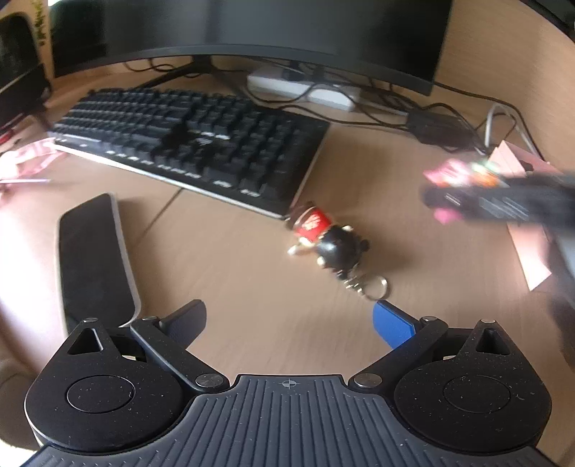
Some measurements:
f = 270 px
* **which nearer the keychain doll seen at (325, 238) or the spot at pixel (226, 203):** the keychain doll seen at (325, 238)
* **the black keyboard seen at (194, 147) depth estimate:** 23.9 centimetres
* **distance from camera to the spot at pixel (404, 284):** 20.3 centimetres
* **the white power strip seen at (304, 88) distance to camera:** 36.9 centimetres
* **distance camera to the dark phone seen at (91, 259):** 17.9 centimetres
